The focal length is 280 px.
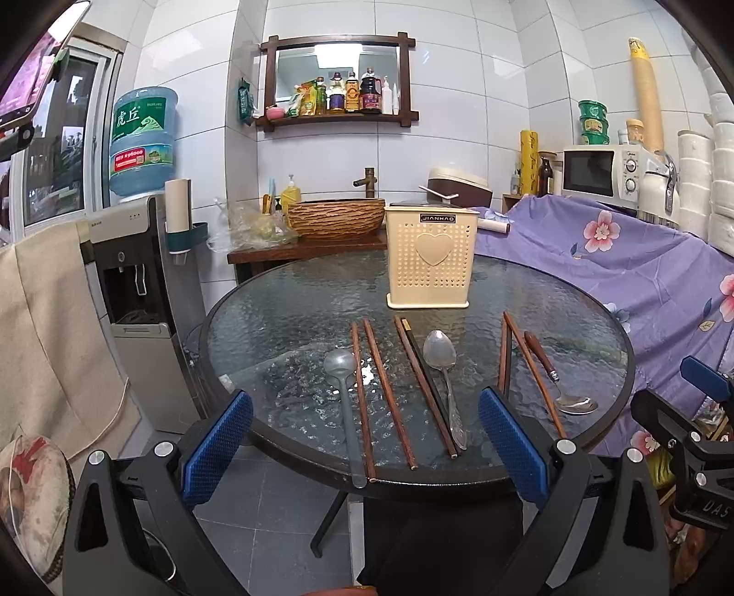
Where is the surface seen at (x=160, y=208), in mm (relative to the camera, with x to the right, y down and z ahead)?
(-636, -309, 658)

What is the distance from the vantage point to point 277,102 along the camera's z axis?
3.521 feet

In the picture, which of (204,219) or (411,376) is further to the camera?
(204,219)

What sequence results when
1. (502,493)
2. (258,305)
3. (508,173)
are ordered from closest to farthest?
1. (502,493)
2. (258,305)
3. (508,173)

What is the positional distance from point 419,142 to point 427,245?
1106 millimetres

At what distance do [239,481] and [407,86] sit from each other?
1832 millimetres

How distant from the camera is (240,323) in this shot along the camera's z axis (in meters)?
0.410

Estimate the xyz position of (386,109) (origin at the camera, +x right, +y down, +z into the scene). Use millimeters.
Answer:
(90, -919, 1065)

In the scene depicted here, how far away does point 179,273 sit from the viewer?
2.680 feet

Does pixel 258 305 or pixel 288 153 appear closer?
pixel 258 305

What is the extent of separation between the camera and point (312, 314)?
0.435 meters

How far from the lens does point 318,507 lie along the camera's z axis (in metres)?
0.710

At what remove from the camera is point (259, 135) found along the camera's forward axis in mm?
1128

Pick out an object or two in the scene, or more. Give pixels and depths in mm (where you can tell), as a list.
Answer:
- purple floral cloth (642,274)
- round glass table (275,321)
- steel spoon (442,361): 295 mm
- clear ladle (341,380)
- water dispenser (137,256)
- microwave (601,172)

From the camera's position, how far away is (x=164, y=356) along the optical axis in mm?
790

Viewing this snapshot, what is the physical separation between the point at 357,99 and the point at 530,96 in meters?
1.020

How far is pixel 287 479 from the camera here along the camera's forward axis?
0.806 m

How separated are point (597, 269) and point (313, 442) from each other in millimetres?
922
